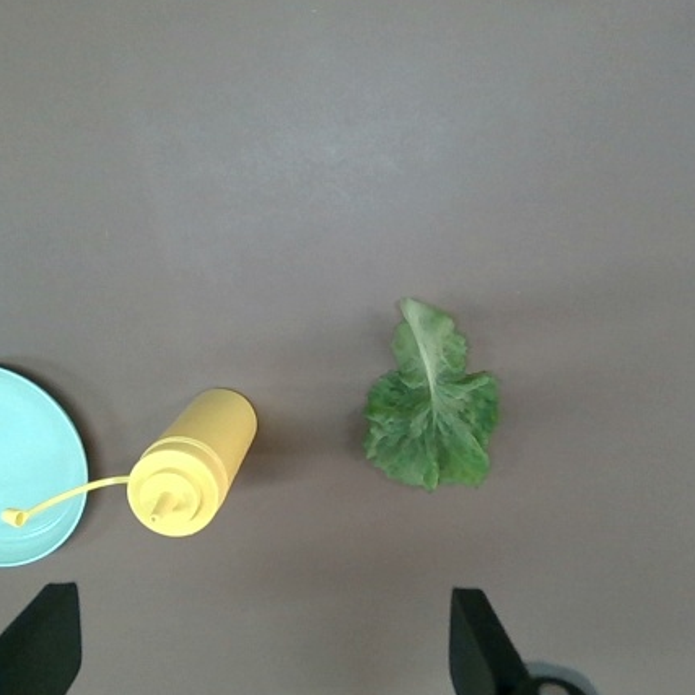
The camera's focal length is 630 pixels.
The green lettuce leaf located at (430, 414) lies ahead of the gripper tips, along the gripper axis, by thirty-seven centimetres.
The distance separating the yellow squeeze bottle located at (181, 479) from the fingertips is twenty-five centimetres.
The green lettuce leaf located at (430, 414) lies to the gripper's right.
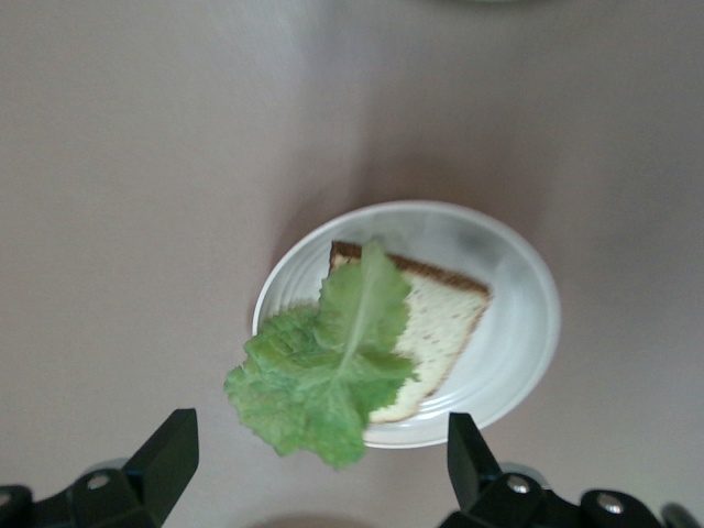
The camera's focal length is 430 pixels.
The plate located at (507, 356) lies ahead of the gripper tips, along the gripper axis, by fourteen centimetres.
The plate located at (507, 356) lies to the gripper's right.
